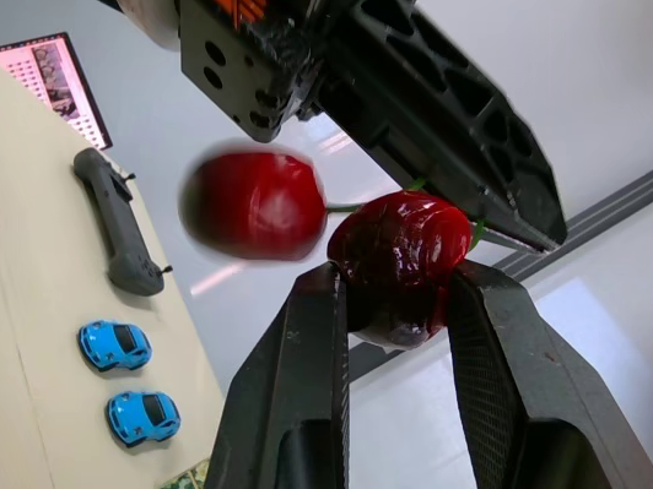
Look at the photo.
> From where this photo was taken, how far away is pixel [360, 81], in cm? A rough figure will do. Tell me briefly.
Approximately 11 centimetres.
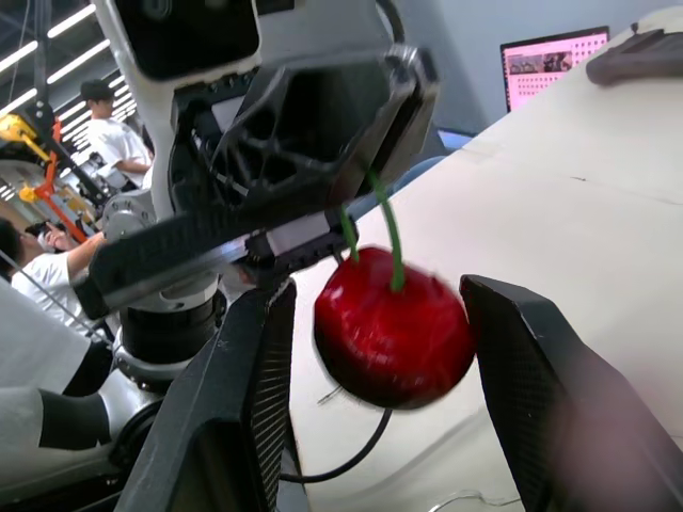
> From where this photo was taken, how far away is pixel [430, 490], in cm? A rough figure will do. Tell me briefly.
Approximately 28 centimetres.
